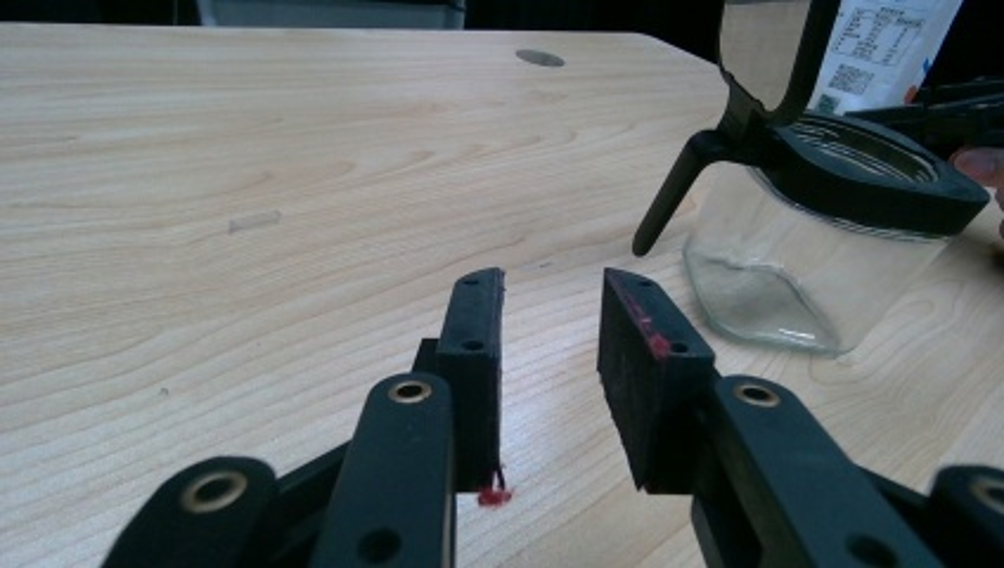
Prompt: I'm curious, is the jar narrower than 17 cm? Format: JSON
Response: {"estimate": true}

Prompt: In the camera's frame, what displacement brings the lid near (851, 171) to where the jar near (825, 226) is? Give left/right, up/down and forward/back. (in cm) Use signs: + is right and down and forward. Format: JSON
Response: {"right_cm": -0.3, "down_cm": 1.7, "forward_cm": 1.0}

